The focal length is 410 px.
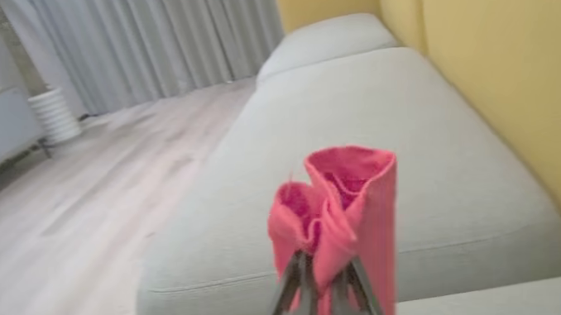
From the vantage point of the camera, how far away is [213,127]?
242.6cm

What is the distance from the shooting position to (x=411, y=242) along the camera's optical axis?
0.43 metres

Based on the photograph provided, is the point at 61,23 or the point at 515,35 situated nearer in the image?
the point at 515,35

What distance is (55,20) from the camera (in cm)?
361.6

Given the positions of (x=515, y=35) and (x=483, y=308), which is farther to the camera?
(x=515, y=35)

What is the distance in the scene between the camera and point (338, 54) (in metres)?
1.49

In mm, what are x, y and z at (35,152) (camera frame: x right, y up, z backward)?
(-1763, 23, -3138)

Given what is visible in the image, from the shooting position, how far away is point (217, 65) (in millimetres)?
3582

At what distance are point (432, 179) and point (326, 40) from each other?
4.471ft

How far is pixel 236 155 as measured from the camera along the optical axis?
0.78 m

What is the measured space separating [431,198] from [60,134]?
3.17m

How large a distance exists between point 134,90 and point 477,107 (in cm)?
338.8

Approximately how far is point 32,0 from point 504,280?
4.08m

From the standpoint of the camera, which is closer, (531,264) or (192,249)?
(531,264)

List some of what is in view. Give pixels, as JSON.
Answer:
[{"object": "garment", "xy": [341, 203]}]

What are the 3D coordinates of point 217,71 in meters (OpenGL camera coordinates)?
(-0.511, 0.694, -3.596)

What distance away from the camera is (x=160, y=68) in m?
3.65

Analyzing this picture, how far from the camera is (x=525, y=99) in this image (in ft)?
1.83
